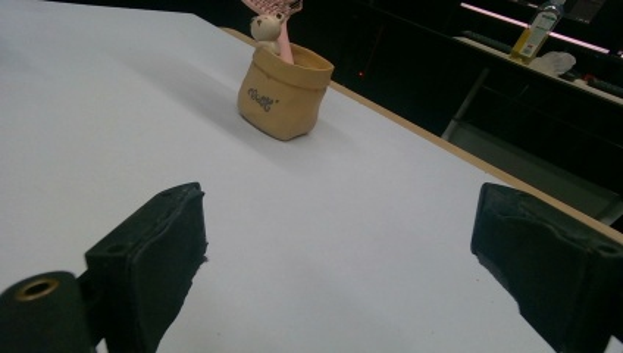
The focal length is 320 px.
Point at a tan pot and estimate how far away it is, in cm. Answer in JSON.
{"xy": [282, 91], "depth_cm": 29.4}
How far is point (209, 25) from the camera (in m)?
0.602
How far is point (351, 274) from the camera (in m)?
0.208
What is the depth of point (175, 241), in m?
0.072
